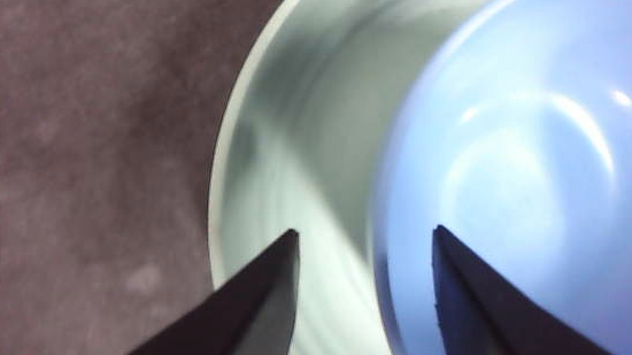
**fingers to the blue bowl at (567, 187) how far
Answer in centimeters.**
9.0 cm

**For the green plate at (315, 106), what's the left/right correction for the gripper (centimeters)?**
left 1.8 cm

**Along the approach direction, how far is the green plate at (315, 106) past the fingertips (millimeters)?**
52 mm

